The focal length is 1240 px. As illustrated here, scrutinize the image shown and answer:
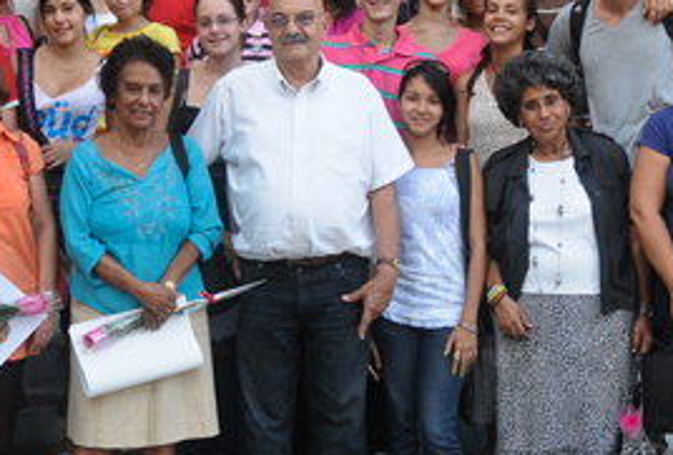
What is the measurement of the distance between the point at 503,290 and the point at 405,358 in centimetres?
39

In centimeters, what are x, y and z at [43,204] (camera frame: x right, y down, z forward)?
(-96, -7, 398)

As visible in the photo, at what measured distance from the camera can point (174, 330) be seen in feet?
12.7

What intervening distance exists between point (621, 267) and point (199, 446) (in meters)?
1.62

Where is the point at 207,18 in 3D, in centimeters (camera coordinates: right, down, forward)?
(-46, -74, 434)

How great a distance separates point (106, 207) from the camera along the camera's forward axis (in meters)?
3.82

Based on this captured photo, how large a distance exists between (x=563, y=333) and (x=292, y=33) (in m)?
1.31

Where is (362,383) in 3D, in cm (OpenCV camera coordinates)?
(8, 50, 405)

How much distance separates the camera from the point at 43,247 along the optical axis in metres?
3.99

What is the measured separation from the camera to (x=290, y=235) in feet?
12.8

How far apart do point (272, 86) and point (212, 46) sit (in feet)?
1.52

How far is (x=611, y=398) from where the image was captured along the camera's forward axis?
412 centimetres

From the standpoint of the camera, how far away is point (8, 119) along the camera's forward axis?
4.28 metres

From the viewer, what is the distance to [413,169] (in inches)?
165

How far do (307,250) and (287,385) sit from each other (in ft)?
1.54

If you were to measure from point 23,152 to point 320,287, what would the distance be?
1063 mm

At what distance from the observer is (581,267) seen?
409 cm

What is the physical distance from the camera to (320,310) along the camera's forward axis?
3965mm
